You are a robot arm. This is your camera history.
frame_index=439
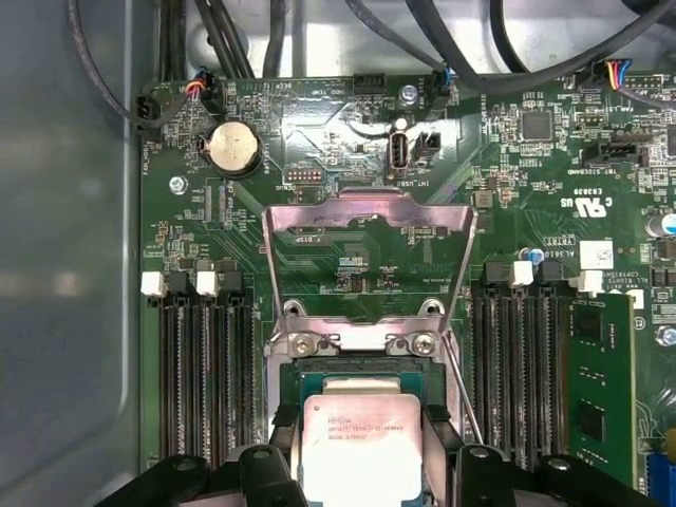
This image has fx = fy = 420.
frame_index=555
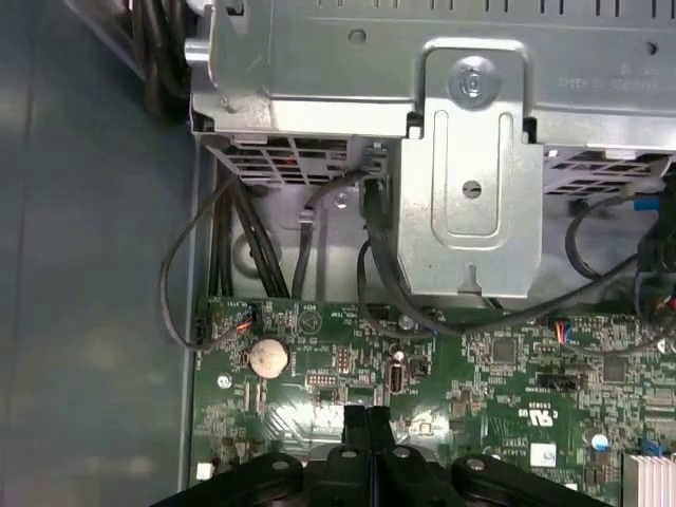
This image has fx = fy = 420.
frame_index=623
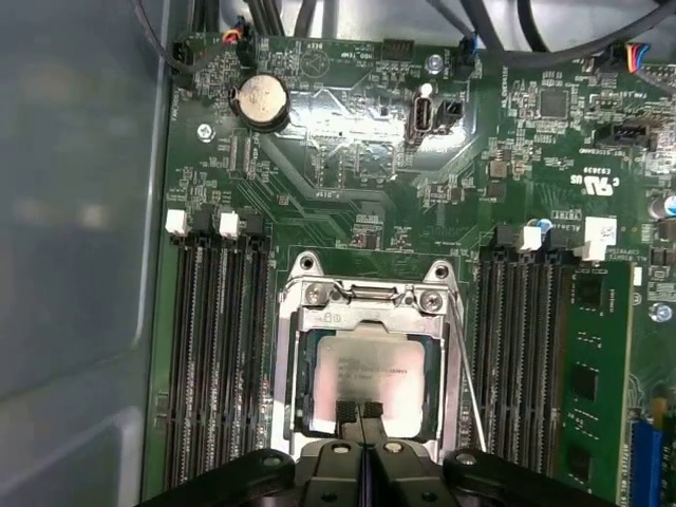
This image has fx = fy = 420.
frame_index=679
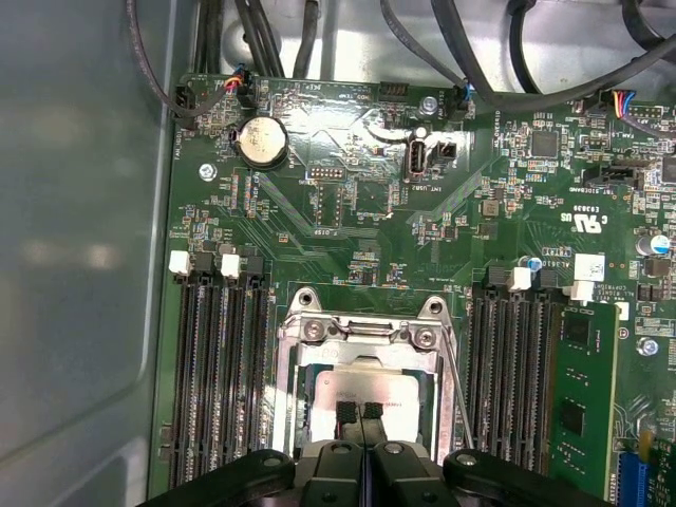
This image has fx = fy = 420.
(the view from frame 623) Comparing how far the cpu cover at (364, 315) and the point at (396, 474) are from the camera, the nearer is the point at (396, 474).
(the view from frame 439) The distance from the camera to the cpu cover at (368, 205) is 0.167 m.
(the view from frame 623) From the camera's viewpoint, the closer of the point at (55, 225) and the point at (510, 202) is the point at (55, 225).
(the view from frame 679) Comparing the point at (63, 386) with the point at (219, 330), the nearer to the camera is the point at (63, 386).
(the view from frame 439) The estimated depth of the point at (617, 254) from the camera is 0.166 m.
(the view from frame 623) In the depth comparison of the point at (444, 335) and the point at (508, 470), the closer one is the point at (508, 470).
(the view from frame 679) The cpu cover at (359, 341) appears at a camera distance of 0.174 m.
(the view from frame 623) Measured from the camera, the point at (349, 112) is 0.177 m away.
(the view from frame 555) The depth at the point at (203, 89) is 0.145 m.
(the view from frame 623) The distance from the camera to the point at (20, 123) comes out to 0.098 m.
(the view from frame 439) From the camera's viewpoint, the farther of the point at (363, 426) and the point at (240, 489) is the point at (363, 426).
